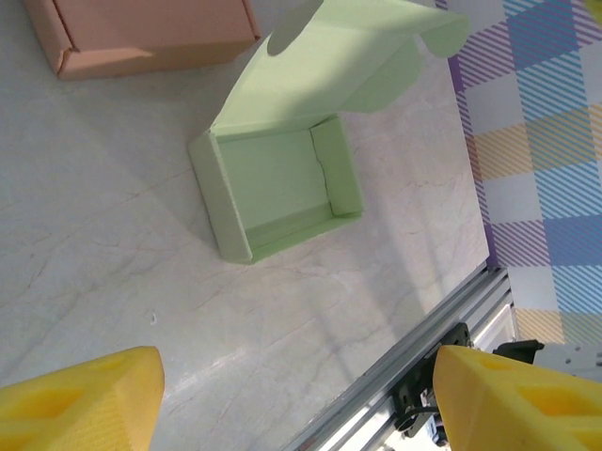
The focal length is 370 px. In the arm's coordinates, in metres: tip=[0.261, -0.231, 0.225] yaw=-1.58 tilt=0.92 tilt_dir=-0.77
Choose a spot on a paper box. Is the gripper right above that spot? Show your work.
Paper box: pixel (273, 163)
Going straight down, the gripper lands at: (90, 318)
Error right in the picture ≈ 0.149 m
Error up in the picture ≈ 0.137 m
Picture right, in the arm's axes = (cos(yaw), sin(yaw)) = (cos(-1.58), sin(-1.58)) = (-0.009, -1.000)
Picture up, in the arm's axes = (-sin(yaw), cos(yaw)) = (1.000, -0.009)
Move = error right · picture right + error up · picture up = 0.149 · (-0.009, -1.000) + 0.137 · (1.000, -0.009) = (0.136, -0.150) m
Goal = tip + move = (0.261, -0.231) + (0.136, -0.150) = (0.397, -0.381) m
Distance to move = √(0.136² + (-0.150)²) = 0.202 m
Lined up (within 0.02 m)? 0.202 ≥ 0.02, so no
